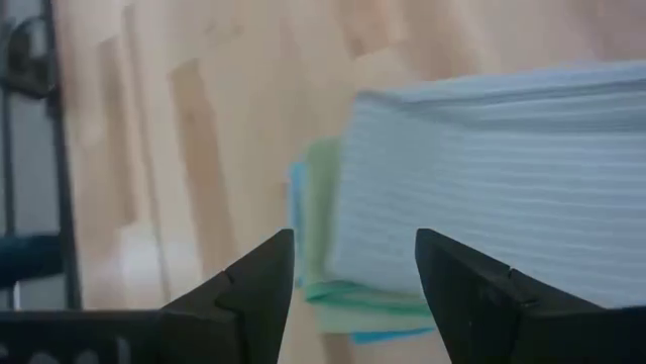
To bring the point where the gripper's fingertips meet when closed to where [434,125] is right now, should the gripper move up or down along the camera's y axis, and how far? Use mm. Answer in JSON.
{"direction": "up", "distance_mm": 51}

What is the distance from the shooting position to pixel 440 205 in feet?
0.57

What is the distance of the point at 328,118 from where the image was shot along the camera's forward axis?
0.26 meters

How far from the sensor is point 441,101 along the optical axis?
177 millimetres

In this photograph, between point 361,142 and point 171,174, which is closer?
point 361,142

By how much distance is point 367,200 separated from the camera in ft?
0.56

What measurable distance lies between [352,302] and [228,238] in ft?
0.45

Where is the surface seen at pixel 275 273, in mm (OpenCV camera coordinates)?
(-12, 22, 79)

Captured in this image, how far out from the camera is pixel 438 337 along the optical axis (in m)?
0.21

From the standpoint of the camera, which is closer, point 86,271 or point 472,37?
point 472,37

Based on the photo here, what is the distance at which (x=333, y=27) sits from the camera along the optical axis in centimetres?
27.6

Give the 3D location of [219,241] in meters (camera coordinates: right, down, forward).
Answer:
(-0.088, 0.048, 0.275)

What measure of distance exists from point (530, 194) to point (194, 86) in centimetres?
28.8

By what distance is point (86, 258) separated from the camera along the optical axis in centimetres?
31.6

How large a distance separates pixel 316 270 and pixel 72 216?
11.55 inches

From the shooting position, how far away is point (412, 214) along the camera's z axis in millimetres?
171

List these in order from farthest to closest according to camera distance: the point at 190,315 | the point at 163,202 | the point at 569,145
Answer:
1. the point at 163,202
2. the point at 569,145
3. the point at 190,315

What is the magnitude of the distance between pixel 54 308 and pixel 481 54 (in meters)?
0.44

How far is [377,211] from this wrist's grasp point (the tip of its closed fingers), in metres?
0.06

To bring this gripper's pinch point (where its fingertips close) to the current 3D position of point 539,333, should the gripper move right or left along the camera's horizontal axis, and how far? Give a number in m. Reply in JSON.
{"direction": "right", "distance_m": 0.025}

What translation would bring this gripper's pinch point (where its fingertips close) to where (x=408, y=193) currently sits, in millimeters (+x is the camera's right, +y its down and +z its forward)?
(34, -13, 64)

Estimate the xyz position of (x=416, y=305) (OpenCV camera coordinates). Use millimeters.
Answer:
(48, 64, 171)

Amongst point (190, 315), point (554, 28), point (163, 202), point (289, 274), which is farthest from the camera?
point (163, 202)

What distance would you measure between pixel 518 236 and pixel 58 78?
471 millimetres

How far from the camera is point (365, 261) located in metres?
0.17

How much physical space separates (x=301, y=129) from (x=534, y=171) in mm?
167

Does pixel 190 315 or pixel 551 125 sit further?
pixel 551 125
